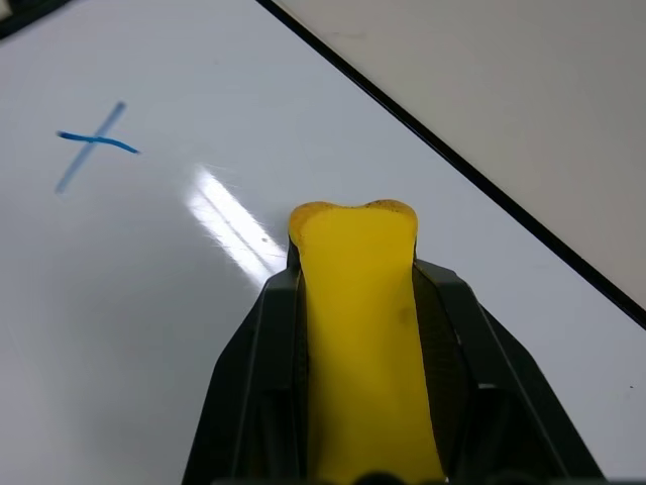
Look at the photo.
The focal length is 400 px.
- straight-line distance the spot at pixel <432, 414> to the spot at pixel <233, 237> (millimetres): 85
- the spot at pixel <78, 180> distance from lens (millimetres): 142
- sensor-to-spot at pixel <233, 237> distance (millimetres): 136
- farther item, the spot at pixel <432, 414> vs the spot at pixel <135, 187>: spot at pixel <135, 187>
